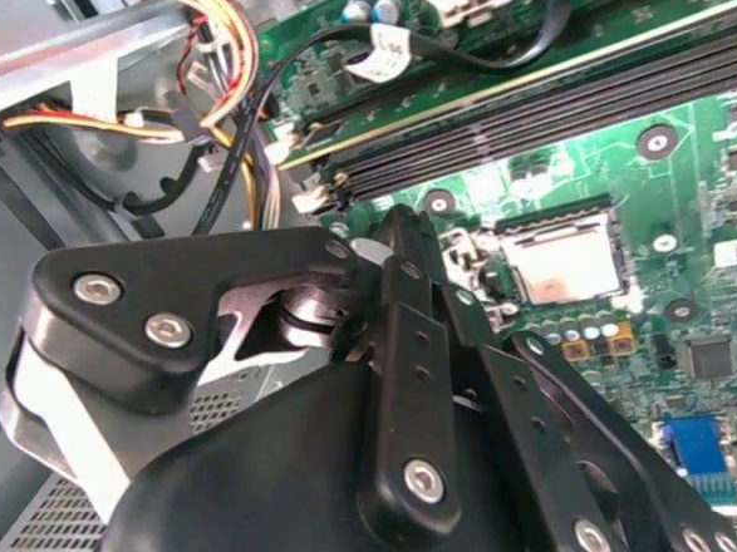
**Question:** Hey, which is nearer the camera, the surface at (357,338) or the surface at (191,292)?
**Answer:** the surface at (191,292)

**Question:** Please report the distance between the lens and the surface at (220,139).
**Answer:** approx. 0.179 m

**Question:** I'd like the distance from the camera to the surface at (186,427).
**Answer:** approx. 0.073 m

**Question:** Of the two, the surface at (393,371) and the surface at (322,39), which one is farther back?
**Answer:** the surface at (322,39)

